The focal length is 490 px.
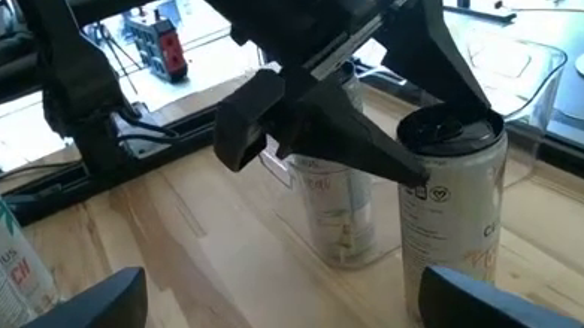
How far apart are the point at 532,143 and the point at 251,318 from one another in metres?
0.315

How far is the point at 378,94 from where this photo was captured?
0.669 m

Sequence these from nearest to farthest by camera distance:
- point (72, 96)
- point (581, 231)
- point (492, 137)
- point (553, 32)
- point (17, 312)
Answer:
point (492, 137) → point (17, 312) → point (581, 231) → point (72, 96) → point (553, 32)

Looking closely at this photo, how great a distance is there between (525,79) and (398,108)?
0.151 m

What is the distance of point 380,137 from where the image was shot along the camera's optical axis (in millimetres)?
254

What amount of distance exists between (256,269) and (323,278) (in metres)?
0.062

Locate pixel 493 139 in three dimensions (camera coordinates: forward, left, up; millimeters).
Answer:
(259, -101, 12)

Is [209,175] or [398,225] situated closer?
[398,225]

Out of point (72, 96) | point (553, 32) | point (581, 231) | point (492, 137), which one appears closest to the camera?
point (492, 137)

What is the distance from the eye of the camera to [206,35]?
11.235ft

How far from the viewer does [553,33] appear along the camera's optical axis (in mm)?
2736

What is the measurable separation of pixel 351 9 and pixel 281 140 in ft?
0.263

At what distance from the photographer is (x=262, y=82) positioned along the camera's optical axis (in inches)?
9.28

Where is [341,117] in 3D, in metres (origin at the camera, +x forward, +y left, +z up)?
(0.249, -0.024, 0.023)

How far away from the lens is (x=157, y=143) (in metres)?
0.634

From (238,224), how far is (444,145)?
27.2 centimetres

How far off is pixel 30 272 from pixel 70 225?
0.187 metres

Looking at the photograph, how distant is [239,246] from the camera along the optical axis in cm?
45.9

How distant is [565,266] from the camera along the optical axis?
37.5 cm

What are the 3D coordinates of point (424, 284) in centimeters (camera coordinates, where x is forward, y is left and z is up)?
(10.8, -2.9, -2.7)

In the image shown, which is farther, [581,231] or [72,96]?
[72,96]

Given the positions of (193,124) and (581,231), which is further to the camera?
(193,124)

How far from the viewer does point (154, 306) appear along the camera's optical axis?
1.343 feet
